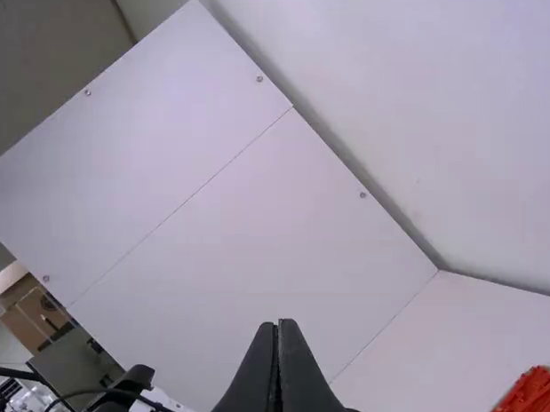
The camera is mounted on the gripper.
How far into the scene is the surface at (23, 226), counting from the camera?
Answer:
83.5 cm
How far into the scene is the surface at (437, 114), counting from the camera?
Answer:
57.6 cm
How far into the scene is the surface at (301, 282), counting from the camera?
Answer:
90.1 cm
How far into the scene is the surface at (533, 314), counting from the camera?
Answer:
60.8 cm
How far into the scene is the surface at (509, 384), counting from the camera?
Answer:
53.3 cm
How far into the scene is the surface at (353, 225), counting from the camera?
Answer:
92.8 cm
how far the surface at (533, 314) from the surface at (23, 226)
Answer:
110.0 cm
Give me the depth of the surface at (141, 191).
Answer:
86.9 cm
